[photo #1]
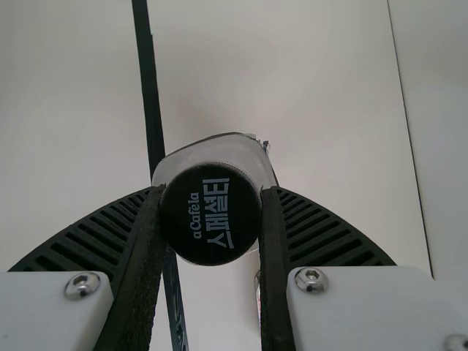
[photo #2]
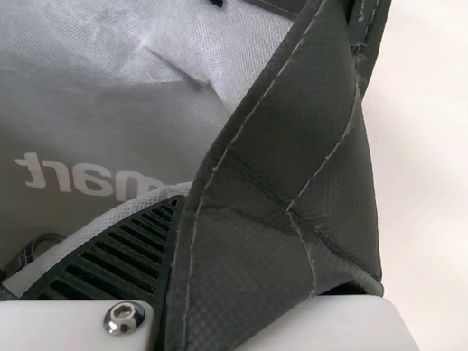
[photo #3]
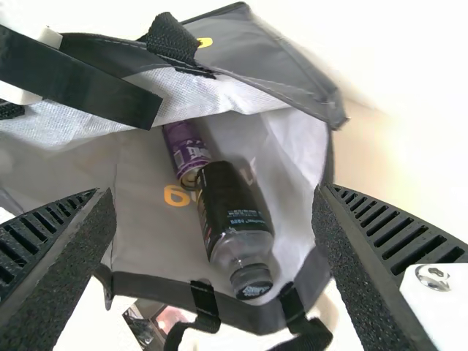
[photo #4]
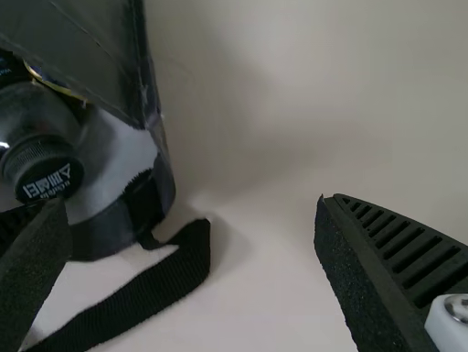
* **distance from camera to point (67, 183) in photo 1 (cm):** 33.3
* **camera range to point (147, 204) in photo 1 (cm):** 10.6
